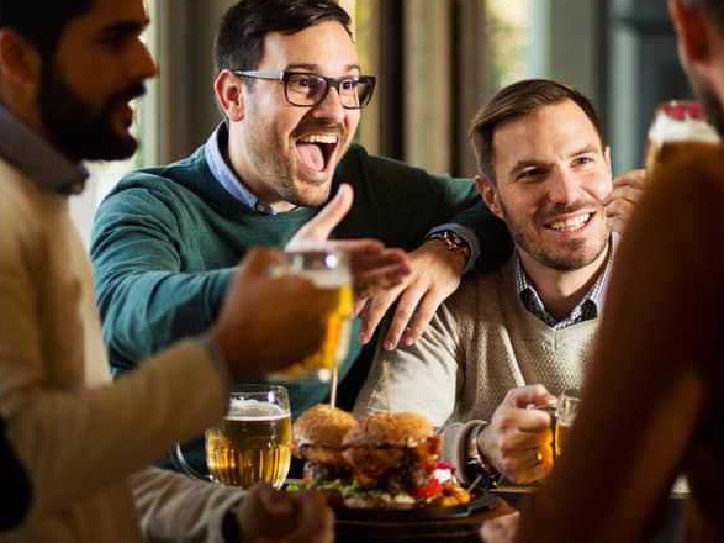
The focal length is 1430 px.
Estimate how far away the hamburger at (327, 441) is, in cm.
214.8
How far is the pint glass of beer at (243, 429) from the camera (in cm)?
221.5
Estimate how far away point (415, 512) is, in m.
1.936
